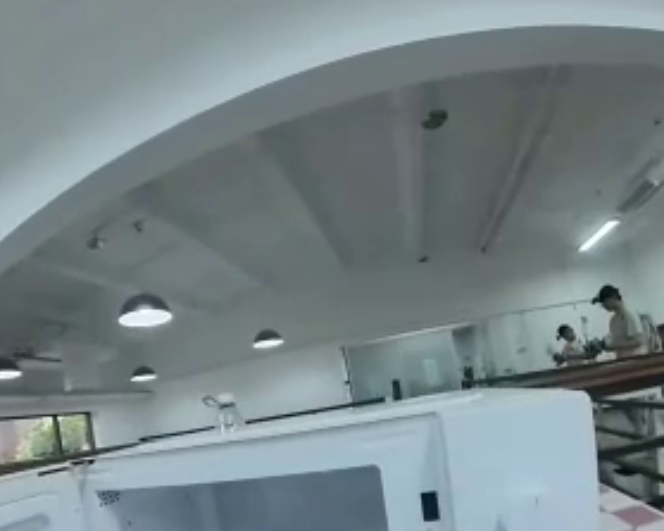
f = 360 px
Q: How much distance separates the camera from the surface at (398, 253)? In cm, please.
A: 538.6 cm
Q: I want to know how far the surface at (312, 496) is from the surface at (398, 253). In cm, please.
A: 506.3 cm
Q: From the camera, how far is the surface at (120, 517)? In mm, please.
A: 269 mm
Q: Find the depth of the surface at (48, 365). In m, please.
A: 4.303 m
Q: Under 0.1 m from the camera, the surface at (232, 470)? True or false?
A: false
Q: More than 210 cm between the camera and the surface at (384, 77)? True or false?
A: false
